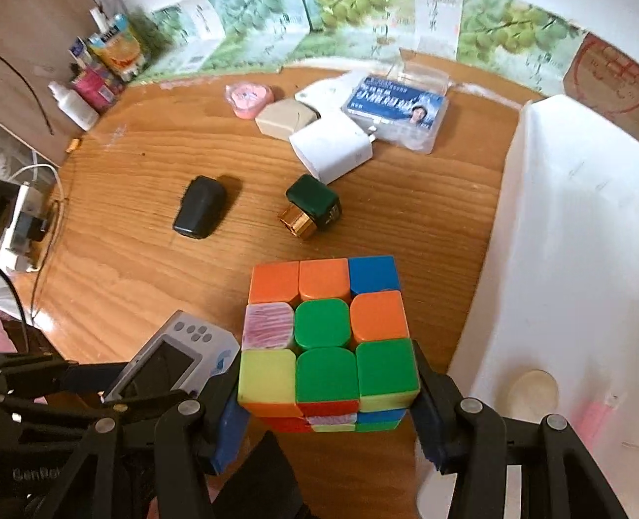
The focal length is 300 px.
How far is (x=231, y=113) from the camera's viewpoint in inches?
12.98

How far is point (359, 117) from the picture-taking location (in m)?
0.253

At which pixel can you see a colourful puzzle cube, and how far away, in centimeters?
[326, 340], 9.2 centimeters

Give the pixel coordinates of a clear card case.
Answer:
(396, 111)

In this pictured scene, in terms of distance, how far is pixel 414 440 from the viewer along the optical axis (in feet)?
0.645

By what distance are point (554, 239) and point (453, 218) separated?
0.336 feet

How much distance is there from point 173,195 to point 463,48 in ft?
1.334

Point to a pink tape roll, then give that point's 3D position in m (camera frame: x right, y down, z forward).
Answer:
(249,99), at (-0.081, -0.183, 0.307)

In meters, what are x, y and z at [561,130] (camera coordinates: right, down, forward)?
(0.216, -0.119, 0.191)

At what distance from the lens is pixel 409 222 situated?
0.248 m

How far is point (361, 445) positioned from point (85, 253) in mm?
398

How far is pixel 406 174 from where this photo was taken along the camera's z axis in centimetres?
26.1

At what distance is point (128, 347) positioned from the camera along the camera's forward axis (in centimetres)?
26.6

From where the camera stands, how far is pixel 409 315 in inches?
8.90

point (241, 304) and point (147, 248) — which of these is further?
point (147, 248)

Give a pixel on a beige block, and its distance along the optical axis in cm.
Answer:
(285, 118), 27.6 cm

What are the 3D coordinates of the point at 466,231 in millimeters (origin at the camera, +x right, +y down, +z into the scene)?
(124, -25, 236)

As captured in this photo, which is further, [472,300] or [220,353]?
[472,300]

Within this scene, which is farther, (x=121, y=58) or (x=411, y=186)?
(x=121, y=58)

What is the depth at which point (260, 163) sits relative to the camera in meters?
0.295

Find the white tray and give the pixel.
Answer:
[598, 265]

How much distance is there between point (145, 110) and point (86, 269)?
0.849 ft

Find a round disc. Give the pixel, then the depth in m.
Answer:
(531,390), 0.179 m
